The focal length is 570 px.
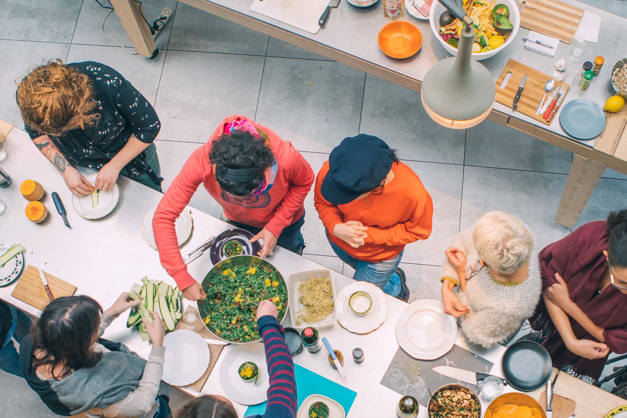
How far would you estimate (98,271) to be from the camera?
116 inches

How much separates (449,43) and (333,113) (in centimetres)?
133

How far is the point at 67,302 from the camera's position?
2296mm

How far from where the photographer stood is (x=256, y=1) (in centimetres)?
365

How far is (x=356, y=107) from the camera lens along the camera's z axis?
441 centimetres

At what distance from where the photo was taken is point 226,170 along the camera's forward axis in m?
2.44

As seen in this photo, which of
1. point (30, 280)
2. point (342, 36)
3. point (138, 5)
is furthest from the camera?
point (138, 5)

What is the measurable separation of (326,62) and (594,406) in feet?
10.5

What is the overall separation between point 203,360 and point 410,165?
218cm

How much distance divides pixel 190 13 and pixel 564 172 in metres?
3.21

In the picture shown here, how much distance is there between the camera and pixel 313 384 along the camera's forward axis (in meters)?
2.59

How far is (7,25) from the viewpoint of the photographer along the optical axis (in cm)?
501

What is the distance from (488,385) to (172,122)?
3.09 m

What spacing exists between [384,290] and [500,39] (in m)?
1.60

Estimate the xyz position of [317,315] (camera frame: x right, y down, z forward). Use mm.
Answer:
(25, 509, 2688)

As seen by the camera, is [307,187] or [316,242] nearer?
[307,187]

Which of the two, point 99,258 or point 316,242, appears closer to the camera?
point 99,258

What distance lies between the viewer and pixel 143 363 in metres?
2.59

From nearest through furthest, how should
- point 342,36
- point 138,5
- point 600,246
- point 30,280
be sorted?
point 600,246 < point 30,280 < point 342,36 < point 138,5

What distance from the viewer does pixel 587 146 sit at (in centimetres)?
309

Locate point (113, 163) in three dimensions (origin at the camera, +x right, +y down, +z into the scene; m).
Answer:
(-1.01, -0.22, 3.07)

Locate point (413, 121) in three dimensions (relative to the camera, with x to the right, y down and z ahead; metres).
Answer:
(0.77, -0.65, 4.33)

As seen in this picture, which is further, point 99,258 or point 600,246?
point 99,258
